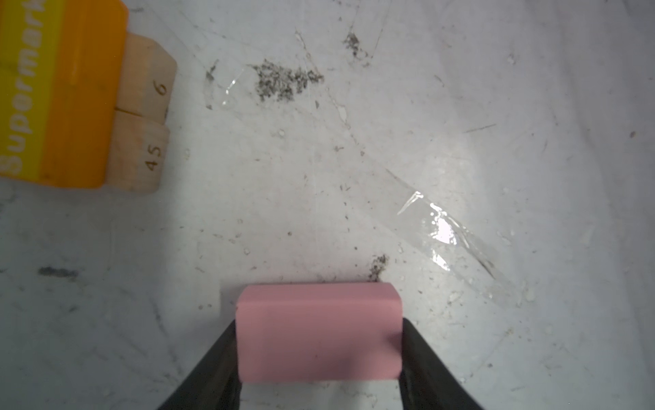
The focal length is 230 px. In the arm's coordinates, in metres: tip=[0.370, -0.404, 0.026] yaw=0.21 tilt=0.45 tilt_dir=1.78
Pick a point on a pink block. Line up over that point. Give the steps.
Pink block: pixel (321, 338)
Going straight down, the gripper lands at: (319, 335)
Gap right in the picture ≈ 0.000 m
Gap up in the picture ≈ 0.007 m
Picture right, in the arm's axes = (cos(yaw), sin(yaw)) = (cos(0.21), sin(0.21)) = (0.978, 0.208)
Picture up, in the arm's axes = (-sin(yaw), cos(yaw)) = (-0.208, 0.978)
Move = gap right × picture right + gap up × picture up = 0.000 × (0.978, 0.208) + 0.007 × (-0.208, 0.978) = (-0.001, 0.007) m
New position = tip + move = (0.370, -0.404) + (-0.001, 0.007) = (0.369, -0.397) m
Length of the move = √((-0.001)² + 0.007²) = 0.007 m
Lined up already (within 0.02 m)? 0.007 < 0.02, so yes
